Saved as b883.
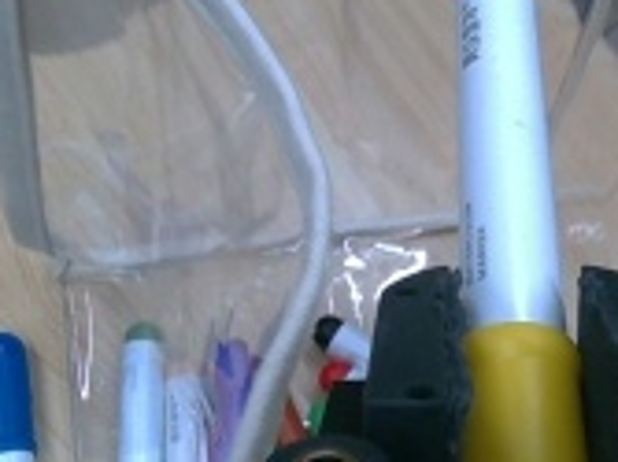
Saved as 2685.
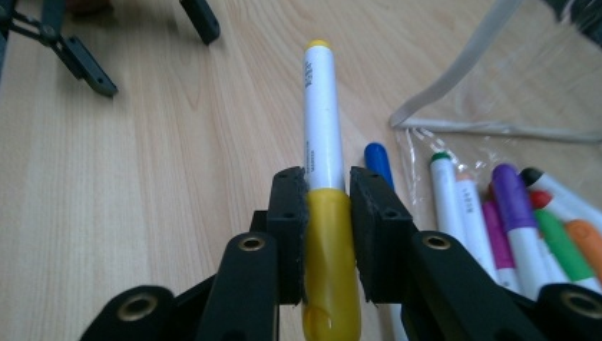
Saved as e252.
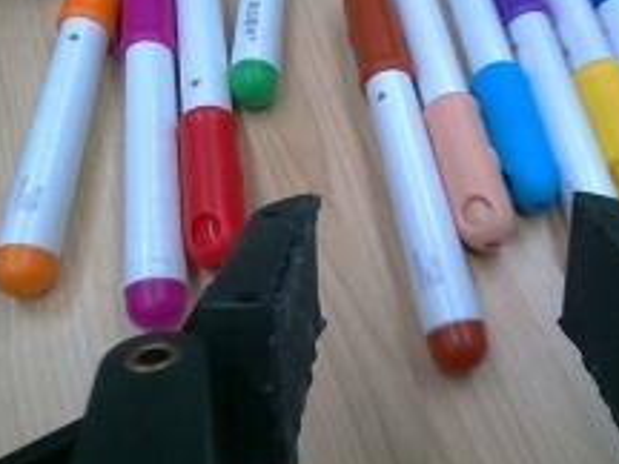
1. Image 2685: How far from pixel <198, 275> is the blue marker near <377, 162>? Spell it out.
Thirteen centimetres
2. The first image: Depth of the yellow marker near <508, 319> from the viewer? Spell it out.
Ten centimetres
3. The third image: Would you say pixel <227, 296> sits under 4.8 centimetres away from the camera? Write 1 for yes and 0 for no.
0
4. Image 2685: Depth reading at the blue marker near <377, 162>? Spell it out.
Twenty-one centimetres
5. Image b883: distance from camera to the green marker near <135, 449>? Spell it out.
Twenty-nine centimetres
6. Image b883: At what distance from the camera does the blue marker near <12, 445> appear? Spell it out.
Twenty-nine centimetres
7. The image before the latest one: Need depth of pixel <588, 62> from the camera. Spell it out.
Thirty-five centimetres
